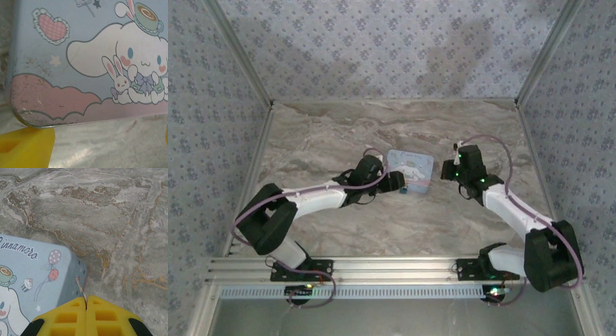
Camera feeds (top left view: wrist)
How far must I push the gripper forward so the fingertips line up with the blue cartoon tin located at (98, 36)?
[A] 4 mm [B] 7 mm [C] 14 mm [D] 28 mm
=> D
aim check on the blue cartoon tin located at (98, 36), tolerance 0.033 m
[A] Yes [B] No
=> B
